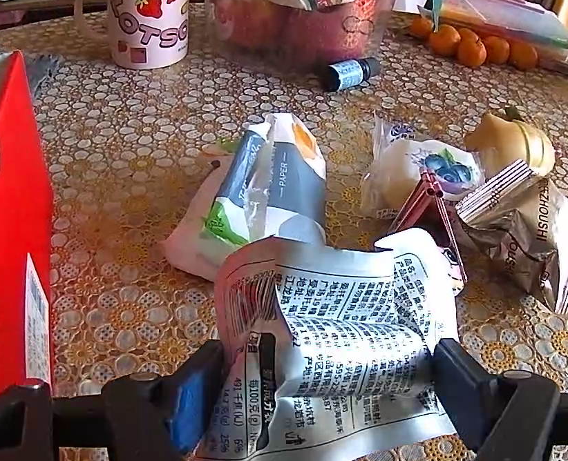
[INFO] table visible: Y
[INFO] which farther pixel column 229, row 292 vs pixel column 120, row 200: Pixel column 120, row 200
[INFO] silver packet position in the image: column 336, row 340
